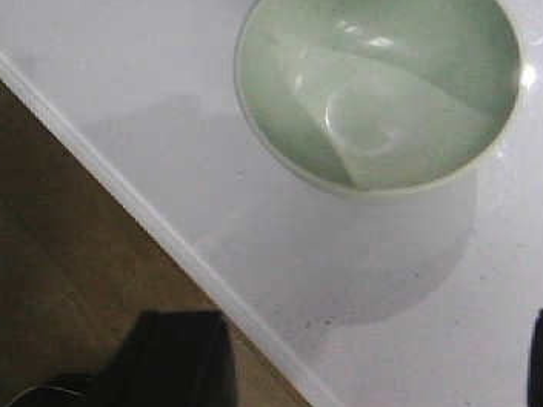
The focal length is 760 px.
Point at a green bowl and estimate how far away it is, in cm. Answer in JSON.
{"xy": [377, 57], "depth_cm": 39.4}
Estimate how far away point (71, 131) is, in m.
0.402
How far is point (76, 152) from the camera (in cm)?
39.8
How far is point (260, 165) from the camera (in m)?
0.392
